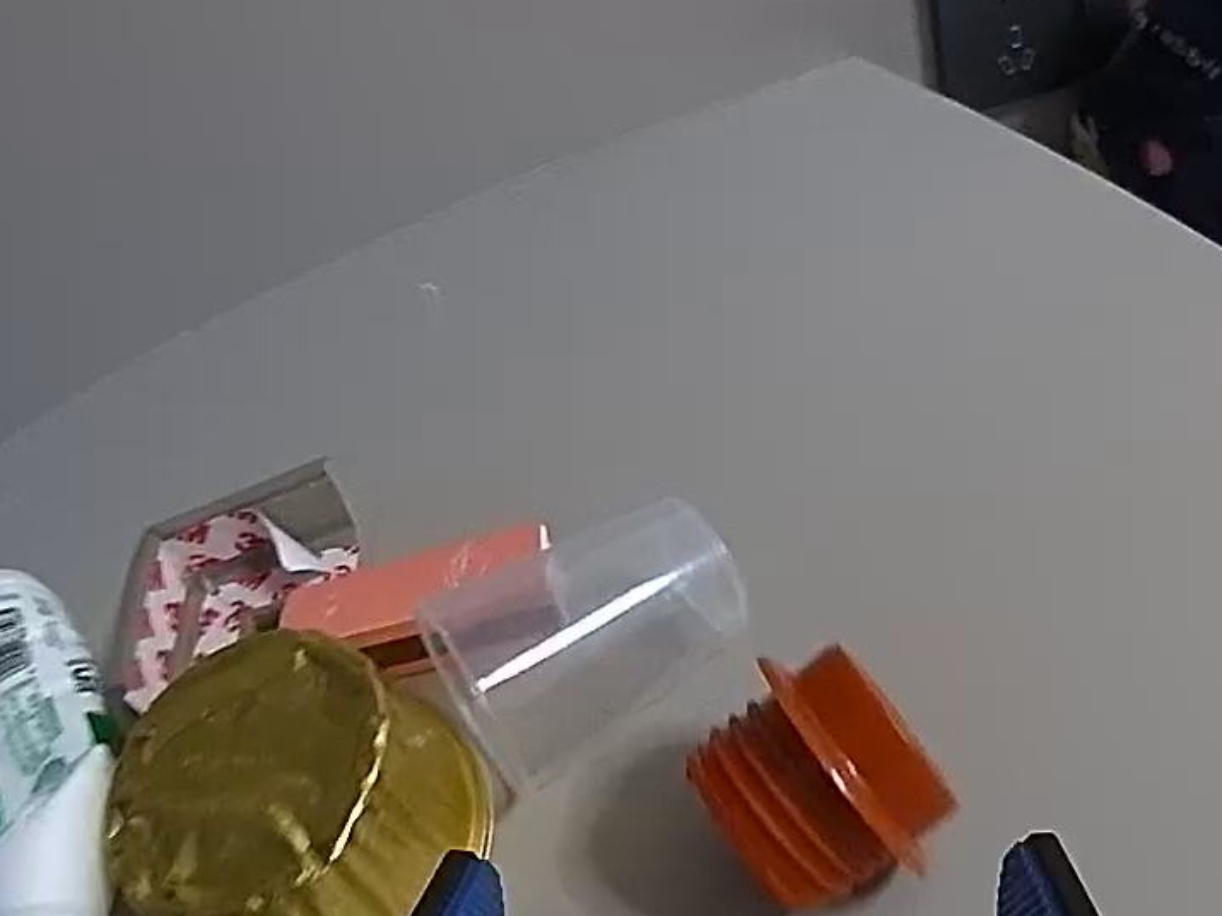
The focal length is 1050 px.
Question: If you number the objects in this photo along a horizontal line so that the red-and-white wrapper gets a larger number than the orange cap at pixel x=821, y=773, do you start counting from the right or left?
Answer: right

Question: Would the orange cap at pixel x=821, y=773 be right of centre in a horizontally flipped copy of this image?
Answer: no

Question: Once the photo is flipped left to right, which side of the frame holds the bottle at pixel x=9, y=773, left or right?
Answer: right

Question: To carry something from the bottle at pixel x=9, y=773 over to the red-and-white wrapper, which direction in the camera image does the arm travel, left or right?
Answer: right

